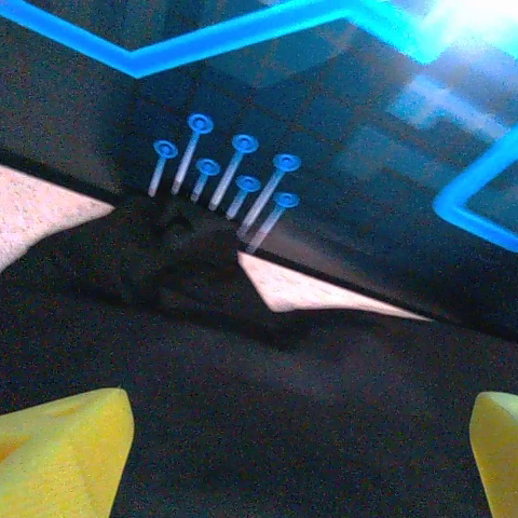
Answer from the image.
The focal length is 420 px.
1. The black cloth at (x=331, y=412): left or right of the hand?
right
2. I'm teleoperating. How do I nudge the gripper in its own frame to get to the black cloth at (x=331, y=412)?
0.029 m to the right; 0.224 m down; 0.208 m forward
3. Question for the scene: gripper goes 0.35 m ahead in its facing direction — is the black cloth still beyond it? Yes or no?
no
